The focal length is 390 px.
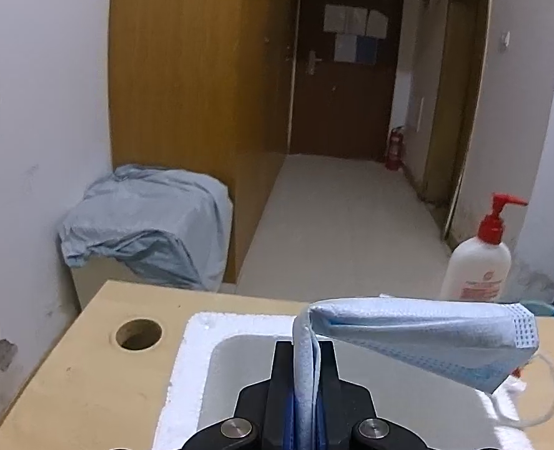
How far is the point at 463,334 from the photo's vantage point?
0.105 m

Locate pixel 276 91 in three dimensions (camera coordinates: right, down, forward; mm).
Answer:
(-13, -963, 2659)

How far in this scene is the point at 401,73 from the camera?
3619 millimetres

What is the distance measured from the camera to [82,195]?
142.5 cm

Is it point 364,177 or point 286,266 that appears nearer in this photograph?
point 286,266

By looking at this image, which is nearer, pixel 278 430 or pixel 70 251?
pixel 278 430

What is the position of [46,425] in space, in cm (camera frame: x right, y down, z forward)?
(-23.4, 19.2, 29.4)

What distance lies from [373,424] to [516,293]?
1880 millimetres

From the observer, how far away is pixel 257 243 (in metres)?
2.249

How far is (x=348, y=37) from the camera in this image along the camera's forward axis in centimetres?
354.9

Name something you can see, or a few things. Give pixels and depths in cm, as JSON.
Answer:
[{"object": "blue face mask", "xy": [418, 337], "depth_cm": 10.5}, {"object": "open white foam box", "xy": [190, 369], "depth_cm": 18.3}]

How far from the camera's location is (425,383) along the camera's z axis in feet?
0.666

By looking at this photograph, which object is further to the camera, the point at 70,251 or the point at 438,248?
the point at 438,248

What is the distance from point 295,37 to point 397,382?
393.6cm

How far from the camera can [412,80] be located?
3515 mm

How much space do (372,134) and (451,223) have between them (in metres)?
1.876

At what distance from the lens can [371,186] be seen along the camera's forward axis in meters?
3.313

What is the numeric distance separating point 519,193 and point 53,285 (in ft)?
6.470
